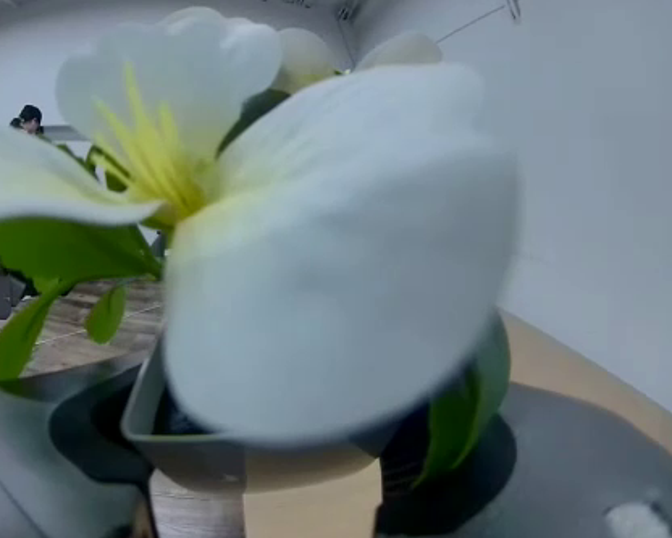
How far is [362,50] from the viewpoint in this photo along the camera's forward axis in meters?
1.839

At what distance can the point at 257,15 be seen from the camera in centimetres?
149.2

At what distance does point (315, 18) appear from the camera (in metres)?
1.686

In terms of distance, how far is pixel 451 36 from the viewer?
3.343ft

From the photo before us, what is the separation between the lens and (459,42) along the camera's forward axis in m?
0.989

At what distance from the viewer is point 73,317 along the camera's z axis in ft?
3.537

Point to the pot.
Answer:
[189, 453]

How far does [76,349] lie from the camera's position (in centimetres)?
86.8
